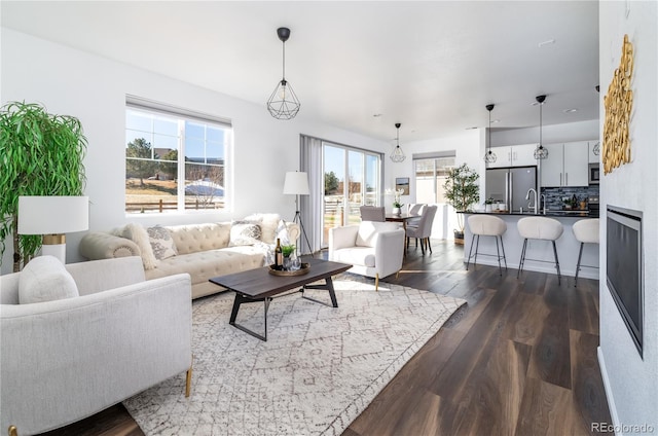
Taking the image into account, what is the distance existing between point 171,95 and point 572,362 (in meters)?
5.03

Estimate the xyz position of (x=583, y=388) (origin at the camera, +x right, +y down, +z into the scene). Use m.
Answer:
(1.56, 1.04, 1.89)

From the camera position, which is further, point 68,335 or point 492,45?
point 492,45

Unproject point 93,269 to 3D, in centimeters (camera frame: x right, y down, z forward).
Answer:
(-167, 37, 219)

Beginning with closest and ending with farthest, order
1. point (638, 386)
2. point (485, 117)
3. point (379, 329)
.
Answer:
point (638, 386) → point (379, 329) → point (485, 117)

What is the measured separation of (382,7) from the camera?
2543 mm

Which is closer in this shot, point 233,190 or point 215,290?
point 215,290

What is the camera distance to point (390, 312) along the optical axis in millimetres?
3105

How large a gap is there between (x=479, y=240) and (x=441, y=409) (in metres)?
4.24

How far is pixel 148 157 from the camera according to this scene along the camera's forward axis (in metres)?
4.09

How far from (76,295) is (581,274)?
5697 millimetres

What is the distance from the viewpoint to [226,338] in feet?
8.34

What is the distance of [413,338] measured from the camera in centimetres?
253

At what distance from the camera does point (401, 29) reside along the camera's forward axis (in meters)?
2.87

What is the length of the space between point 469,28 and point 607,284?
2.40 metres

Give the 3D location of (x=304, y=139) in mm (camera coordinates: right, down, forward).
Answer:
(-470, -1532, 6020)

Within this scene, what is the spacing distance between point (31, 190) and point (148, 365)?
2113 mm

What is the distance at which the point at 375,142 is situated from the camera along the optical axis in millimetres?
8305

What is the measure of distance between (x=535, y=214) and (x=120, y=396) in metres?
5.32

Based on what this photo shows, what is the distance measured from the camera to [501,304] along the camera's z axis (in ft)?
10.9

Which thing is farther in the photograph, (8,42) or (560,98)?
(560,98)

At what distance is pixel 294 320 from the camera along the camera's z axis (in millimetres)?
2918

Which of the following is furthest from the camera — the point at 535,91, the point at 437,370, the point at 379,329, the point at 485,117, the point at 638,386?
the point at 485,117
